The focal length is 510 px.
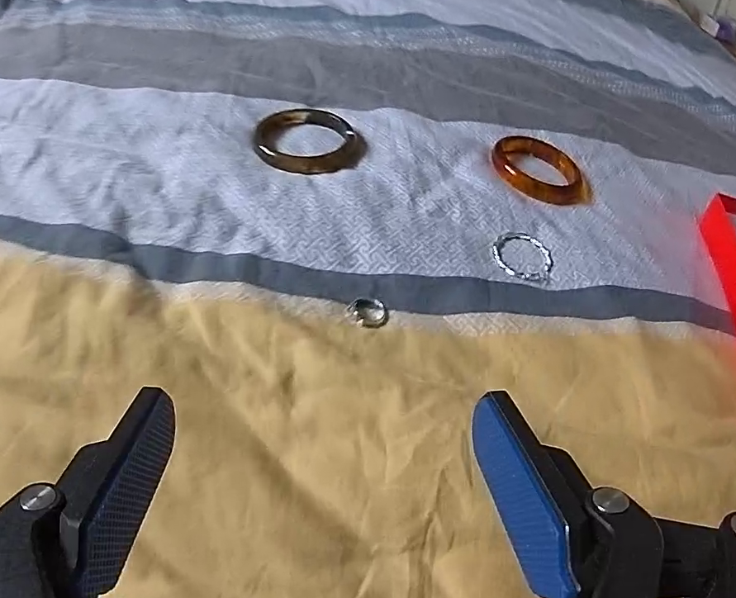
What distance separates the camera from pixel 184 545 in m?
0.177

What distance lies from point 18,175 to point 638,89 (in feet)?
2.237

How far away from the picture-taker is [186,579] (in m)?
0.170

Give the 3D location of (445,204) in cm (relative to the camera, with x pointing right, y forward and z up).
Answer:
(5.2, 32.9, 6.1)

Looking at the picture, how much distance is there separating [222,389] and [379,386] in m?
0.072

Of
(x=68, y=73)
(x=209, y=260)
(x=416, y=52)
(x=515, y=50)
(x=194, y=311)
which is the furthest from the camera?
(x=515, y=50)

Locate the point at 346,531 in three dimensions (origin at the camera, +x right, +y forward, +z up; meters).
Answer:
(-0.007, 0.193, -0.095)

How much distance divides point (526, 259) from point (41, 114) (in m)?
0.380

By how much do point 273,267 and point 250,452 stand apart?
0.353 feet

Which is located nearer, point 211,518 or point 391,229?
point 211,518

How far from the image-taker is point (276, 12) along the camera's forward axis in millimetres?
538

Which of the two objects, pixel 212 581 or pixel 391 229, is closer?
pixel 212 581

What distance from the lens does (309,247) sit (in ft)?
0.944

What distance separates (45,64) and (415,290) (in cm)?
41.5

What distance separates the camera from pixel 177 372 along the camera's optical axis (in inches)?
8.72

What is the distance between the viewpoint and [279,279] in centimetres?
27.1

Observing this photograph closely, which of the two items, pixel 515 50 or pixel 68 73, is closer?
pixel 68 73

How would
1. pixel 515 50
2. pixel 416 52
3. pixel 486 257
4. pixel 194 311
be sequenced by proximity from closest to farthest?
pixel 194 311, pixel 486 257, pixel 416 52, pixel 515 50

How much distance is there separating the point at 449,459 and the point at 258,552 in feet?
0.294

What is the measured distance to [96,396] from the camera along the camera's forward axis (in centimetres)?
20.2

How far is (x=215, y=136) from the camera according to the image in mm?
345

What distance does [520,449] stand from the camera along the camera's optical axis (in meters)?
0.099

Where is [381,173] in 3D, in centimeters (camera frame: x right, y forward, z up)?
(1.0, 34.2, 8.6)
